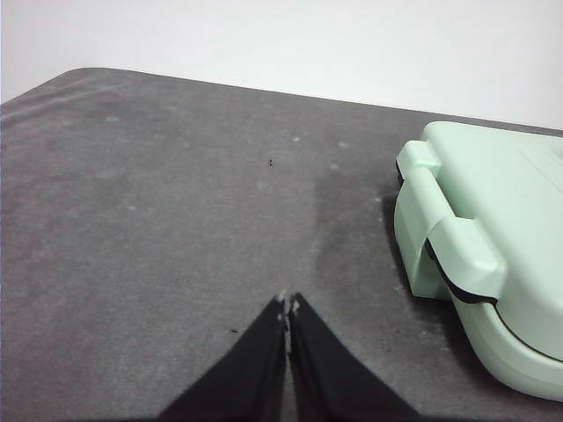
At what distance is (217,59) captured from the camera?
66.3cm

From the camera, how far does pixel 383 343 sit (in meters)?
0.27

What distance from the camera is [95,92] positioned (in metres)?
0.58

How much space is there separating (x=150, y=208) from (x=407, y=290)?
0.752 ft

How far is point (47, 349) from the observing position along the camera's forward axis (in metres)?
0.23

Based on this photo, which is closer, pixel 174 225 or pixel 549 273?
pixel 549 273

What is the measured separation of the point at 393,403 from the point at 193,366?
0.19 m

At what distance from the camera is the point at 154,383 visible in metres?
0.22

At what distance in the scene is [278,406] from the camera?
10.3cm

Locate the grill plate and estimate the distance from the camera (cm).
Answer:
[493, 263], 21.8 cm

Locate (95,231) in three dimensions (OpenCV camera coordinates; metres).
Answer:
(-0.155, 0.016, 0.322)

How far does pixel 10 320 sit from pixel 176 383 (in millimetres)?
112

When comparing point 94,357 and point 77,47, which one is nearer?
point 94,357

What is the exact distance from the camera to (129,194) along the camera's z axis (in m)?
0.37

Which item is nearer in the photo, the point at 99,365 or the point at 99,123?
the point at 99,365

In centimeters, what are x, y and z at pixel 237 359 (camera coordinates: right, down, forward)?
(-1.1, 3.1, 8.3)

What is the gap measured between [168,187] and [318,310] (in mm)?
200

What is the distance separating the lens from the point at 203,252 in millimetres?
317
